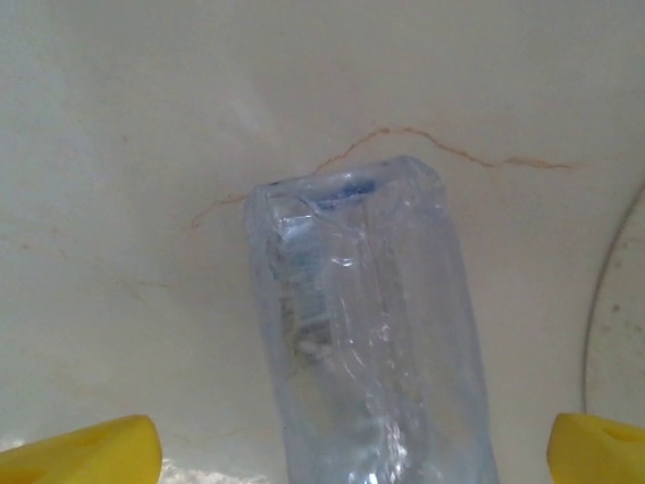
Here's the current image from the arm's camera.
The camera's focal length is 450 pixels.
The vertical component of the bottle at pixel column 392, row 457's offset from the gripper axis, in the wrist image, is 0.005 m down.
